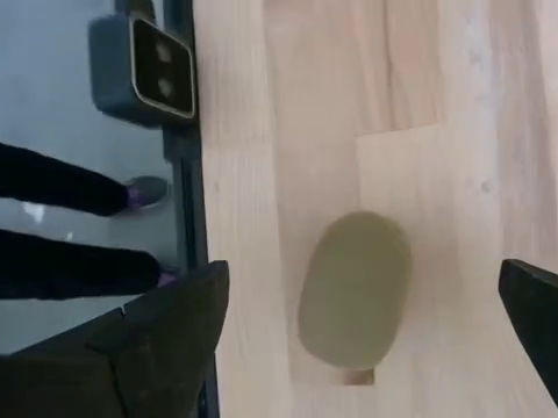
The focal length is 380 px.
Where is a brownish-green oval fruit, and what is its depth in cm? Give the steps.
Position in the image: (355, 290)
Edge pixels: (336, 365), (375, 214)
Apparent size = sqrt((375 - 336)^2 + (365 - 214)^2) = 156 px
Real size ≈ 6.6 cm
Distance from the camera = focal length * real size / apparent size = 380 * 6.6 / 156 = 16.1 cm
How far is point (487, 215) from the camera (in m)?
0.182
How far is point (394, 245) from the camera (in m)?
0.161
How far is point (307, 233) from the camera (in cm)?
20.3
